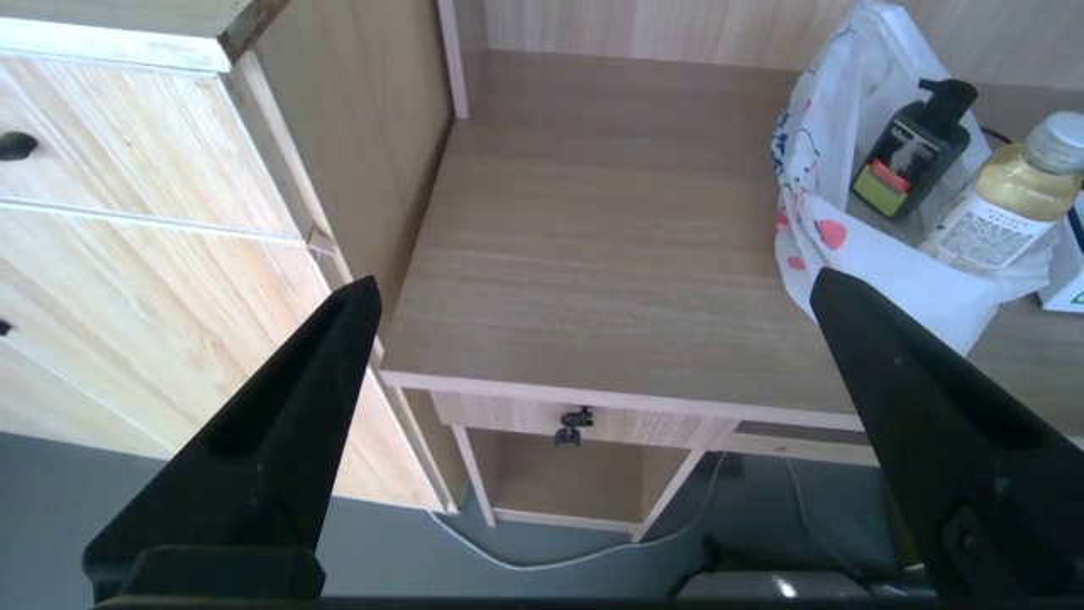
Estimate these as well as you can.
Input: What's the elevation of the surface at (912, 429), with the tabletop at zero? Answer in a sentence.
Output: Measured up from the tabletop, the surface at (912, 429) is at 316 mm.
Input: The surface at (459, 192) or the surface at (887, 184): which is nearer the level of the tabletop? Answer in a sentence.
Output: Of the surface at (459, 192) and the surface at (887, 184), the surface at (459, 192) is lower.
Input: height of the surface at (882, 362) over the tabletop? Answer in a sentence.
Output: Relative to the tabletop, the height of the surface at (882, 362) is 315 mm.
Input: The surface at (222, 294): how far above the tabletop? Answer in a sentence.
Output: Measured up from the tabletop, the surface at (222, 294) is at 21 mm.
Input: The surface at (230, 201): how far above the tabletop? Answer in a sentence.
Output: The surface at (230, 201) is 139 mm above the tabletop.
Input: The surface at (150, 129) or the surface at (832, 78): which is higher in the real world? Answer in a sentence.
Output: The one that's higher is the surface at (150, 129).
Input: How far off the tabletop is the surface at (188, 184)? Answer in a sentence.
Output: Measured up from the tabletop, the surface at (188, 184) is at 150 mm.
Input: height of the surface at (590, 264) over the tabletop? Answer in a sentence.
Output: Relative to the tabletop, the height of the surface at (590, 264) is 0 mm.
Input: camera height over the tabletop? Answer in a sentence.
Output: The camera is 404 mm above the tabletop.
